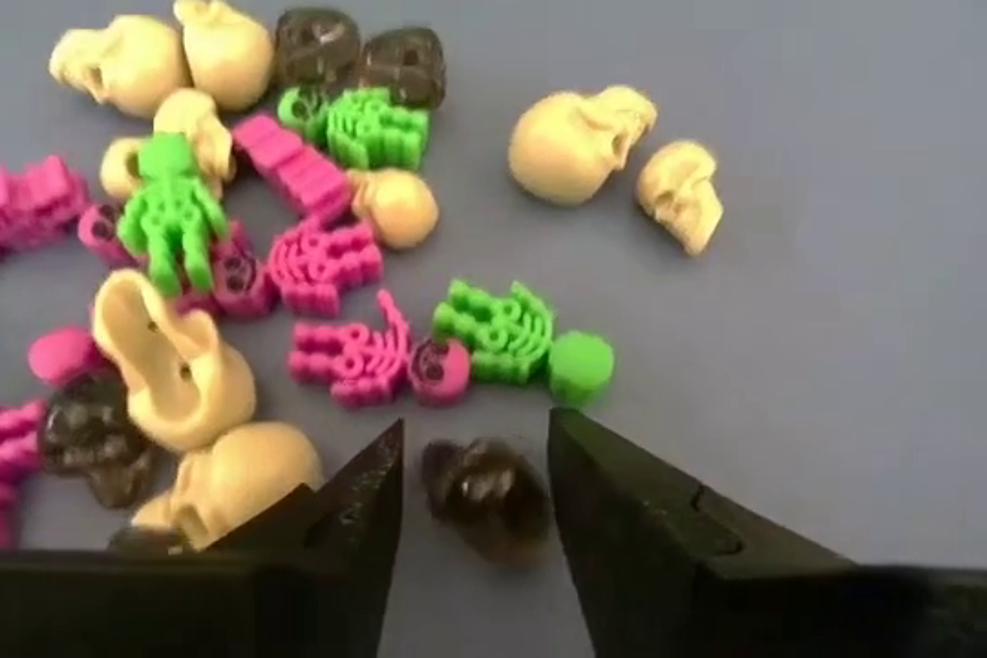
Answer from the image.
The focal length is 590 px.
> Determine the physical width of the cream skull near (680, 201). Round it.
Approximately 0.02 metres
